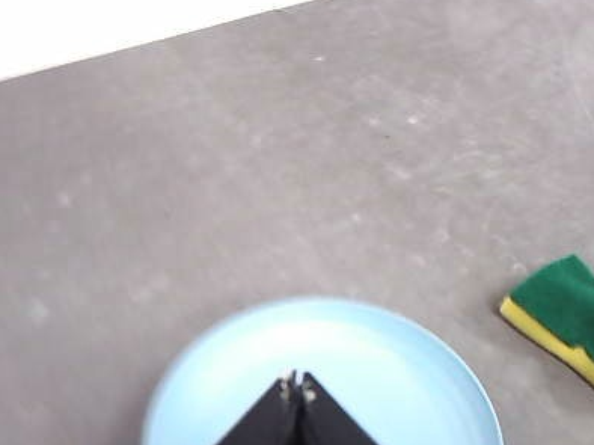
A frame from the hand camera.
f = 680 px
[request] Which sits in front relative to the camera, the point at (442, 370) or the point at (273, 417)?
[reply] point at (273, 417)
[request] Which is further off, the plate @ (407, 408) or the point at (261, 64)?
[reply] point at (261, 64)
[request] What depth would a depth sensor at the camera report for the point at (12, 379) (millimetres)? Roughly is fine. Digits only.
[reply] 443
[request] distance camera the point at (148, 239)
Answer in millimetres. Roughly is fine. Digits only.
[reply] 550
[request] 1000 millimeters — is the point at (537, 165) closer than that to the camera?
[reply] yes
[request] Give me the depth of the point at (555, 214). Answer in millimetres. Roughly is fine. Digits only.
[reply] 581
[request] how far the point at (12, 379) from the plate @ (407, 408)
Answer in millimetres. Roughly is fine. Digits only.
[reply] 256
